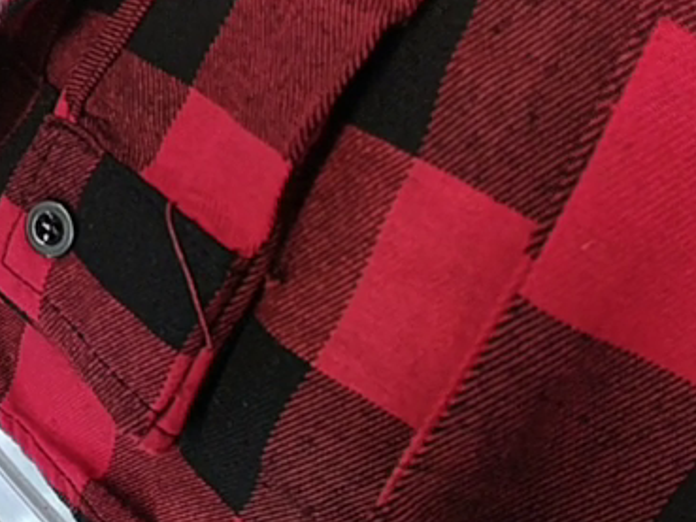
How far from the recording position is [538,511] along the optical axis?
9.4 cm

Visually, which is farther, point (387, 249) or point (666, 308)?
point (387, 249)

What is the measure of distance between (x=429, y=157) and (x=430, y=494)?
0.174 feet

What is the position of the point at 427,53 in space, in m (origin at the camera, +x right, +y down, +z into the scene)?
(0.012, -0.032, 0.098)

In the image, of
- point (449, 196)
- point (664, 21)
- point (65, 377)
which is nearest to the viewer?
point (664, 21)

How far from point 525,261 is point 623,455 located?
0.03 meters

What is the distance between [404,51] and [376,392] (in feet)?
0.18

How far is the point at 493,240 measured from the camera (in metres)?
0.10

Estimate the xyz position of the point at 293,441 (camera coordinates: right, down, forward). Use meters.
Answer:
(-0.010, 0.032, 0.113)

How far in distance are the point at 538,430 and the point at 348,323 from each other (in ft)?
0.12

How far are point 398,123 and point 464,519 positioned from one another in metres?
0.06

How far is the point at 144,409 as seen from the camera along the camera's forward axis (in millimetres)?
114

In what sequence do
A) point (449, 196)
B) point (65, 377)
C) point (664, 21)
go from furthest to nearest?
point (65, 377)
point (449, 196)
point (664, 21)

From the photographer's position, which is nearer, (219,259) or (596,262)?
(596,262)

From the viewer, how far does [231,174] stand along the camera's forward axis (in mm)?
110

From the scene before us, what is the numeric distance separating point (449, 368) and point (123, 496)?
0.09m

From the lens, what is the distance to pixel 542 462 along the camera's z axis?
3.66 inches

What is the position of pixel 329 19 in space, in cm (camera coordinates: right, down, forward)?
(-0.3, -3.9, 9.9)

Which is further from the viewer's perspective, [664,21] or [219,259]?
[219,259]

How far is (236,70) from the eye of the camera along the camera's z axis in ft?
0.36

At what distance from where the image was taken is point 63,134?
0.12 meters

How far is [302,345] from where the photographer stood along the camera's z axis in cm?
11.2

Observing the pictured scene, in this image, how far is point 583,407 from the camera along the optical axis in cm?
9.0
